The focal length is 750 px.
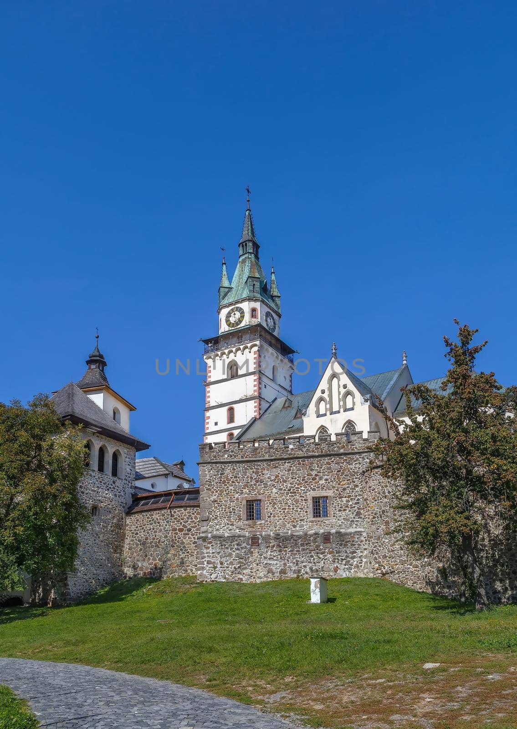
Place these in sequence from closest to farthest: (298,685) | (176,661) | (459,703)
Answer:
(459,703) < (298,685) < (176,661)

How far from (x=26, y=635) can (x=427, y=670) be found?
50.1 feet

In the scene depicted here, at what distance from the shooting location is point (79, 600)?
33125 mm

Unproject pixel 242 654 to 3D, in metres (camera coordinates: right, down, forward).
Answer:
(-0.37, 6.75, 17.56)

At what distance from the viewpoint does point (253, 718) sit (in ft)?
39.7

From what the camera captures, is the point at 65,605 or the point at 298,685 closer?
the point at 298,685

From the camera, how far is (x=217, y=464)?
1334 inches

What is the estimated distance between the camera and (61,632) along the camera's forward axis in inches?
968

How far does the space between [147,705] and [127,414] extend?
3511 centimetres

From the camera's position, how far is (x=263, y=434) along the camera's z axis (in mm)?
56812

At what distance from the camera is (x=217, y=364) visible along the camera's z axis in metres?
76.6

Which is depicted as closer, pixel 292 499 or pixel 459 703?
pixel 459 703

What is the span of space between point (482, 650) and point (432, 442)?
28.7 ft

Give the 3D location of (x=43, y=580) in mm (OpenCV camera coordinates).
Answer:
(-9480, 9490, 33125)

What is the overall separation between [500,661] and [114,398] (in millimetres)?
34880

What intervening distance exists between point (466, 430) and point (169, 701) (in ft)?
45.4

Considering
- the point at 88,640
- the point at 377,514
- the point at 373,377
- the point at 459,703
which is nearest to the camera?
the point at 459,703

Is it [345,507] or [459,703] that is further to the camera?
[345,507]

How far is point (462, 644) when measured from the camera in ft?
53.9

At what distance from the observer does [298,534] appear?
31.8 metres

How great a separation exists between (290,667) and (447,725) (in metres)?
5.63

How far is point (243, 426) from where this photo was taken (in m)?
70.4

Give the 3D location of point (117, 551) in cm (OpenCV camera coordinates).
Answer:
(-677, 900, 3622)
